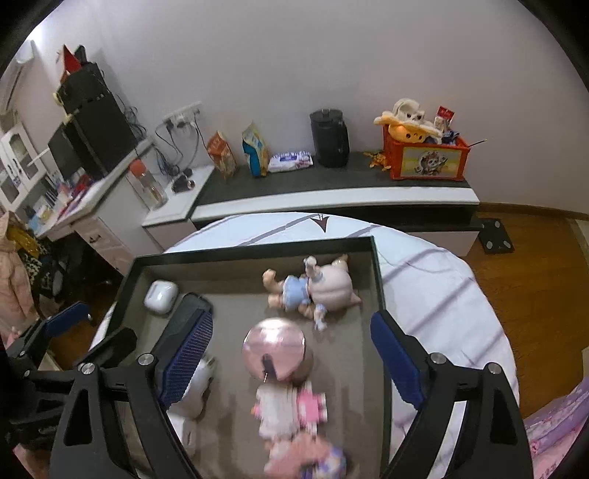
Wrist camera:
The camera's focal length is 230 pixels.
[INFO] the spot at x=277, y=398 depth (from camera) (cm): 14.2
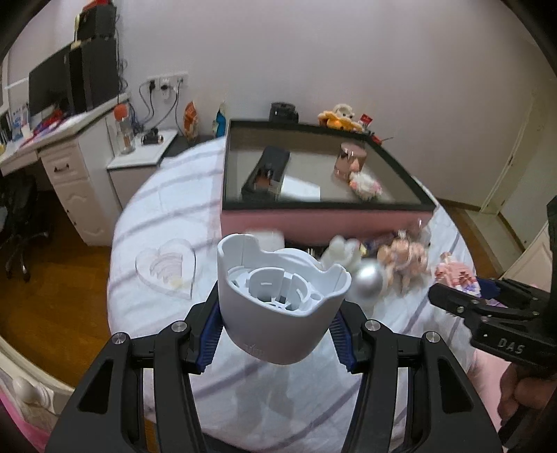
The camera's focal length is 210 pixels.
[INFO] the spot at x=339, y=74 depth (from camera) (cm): 93.6
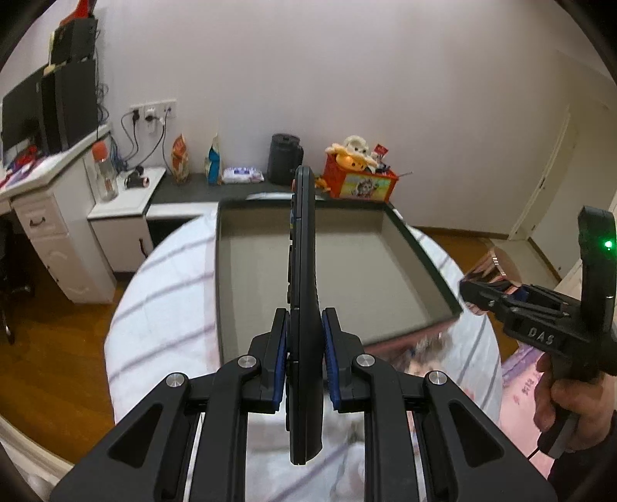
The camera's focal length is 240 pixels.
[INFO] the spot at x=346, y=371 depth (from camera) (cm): 6.9
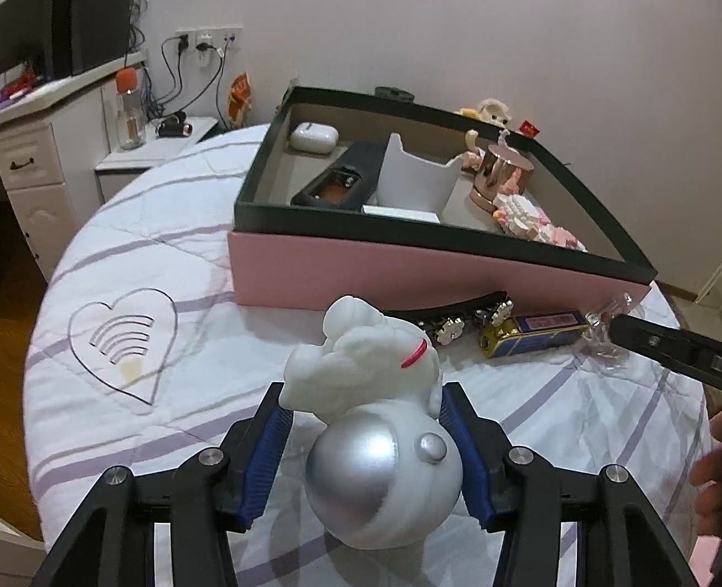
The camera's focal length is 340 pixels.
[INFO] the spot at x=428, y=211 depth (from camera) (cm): 22.2
